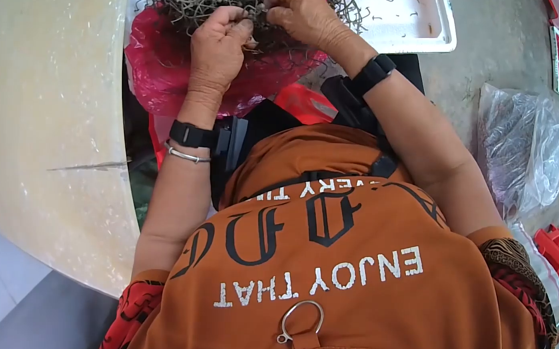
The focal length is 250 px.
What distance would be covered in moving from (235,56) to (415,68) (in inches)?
14.37

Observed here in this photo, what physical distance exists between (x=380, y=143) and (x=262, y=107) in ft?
0.75

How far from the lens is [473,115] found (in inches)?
33.07

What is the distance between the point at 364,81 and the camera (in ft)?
0.84

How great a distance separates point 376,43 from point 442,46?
13.2 cm

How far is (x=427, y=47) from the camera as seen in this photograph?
32.0 cm

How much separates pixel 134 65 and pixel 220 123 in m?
0.20

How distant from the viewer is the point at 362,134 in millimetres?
312

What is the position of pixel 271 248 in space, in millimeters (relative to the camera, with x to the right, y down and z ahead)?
(-6, 55, 176)

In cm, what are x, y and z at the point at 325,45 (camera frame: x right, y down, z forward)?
(5.2, -14.4, 24.4)

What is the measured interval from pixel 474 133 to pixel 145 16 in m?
1.25

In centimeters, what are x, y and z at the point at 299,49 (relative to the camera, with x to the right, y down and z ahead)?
(3.1, -18.5, 32.9)

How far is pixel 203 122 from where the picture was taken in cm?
26.9

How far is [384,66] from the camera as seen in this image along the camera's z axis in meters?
0.23

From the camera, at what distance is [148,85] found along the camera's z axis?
34.4 cm

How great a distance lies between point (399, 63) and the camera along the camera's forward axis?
0.40 m

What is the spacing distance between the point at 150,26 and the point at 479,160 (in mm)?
1295

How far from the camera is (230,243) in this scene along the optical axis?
0.603ft
